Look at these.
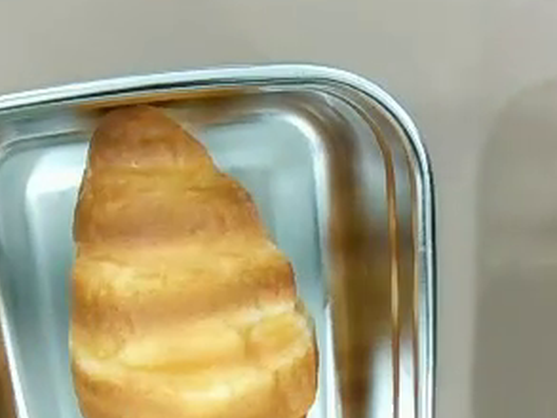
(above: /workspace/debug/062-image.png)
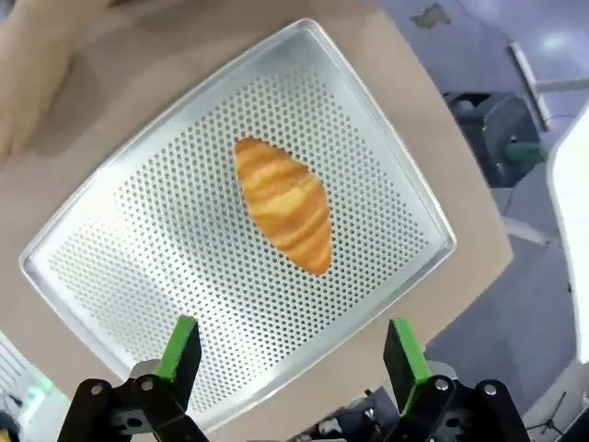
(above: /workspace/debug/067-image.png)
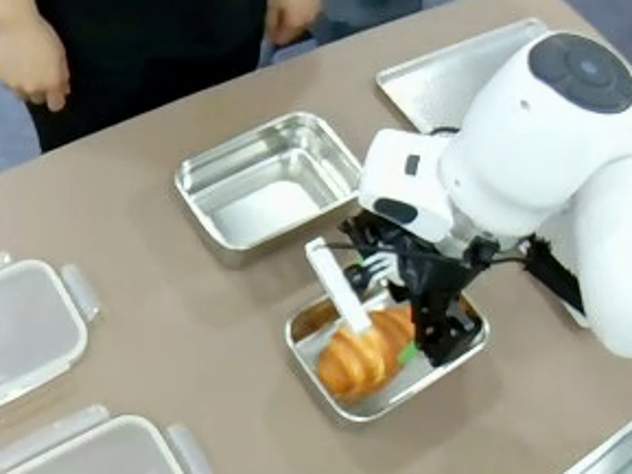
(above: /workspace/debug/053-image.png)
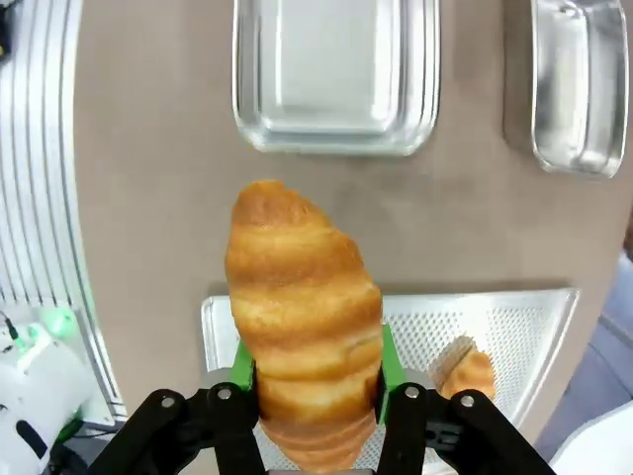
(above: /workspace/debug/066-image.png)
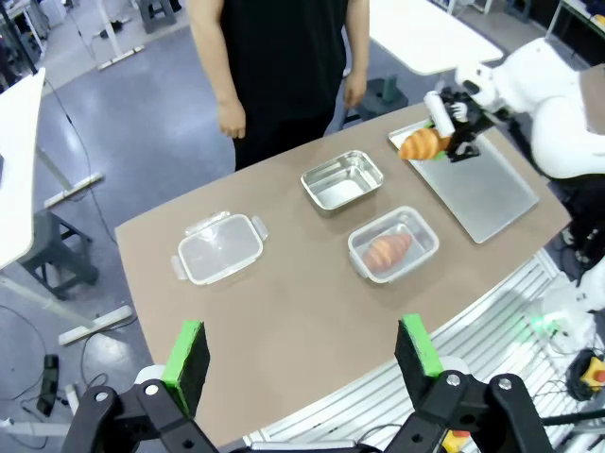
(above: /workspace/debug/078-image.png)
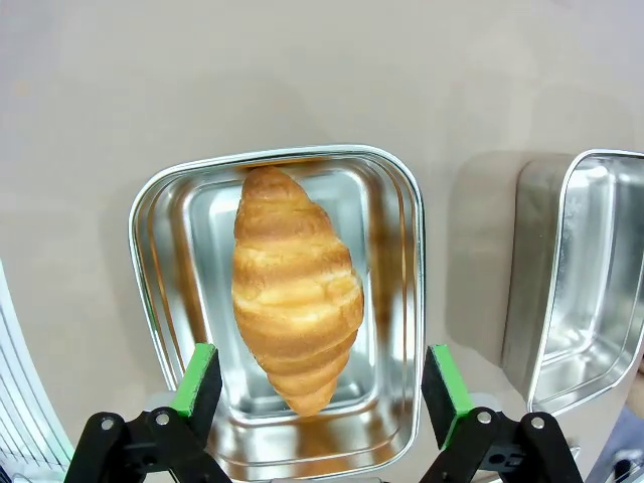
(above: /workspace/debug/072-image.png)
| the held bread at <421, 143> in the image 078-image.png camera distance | 62.3 cm |
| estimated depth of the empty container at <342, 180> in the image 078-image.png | 88.7 cm |
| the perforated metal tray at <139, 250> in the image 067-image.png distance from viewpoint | 30.7 cm |
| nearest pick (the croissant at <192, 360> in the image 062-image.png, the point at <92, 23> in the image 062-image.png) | the croissant at <192, 360> in the image 062-image.png |
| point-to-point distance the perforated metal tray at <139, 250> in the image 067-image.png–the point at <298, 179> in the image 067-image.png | 17.3 cm |
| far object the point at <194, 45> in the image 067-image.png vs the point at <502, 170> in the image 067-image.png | the point at <502, 170> in the image 067-image.png |
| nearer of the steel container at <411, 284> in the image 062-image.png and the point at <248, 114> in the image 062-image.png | the steel container at <411, 284> in the image 062-image.png |
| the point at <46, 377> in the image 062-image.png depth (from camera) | 20.3 cm |
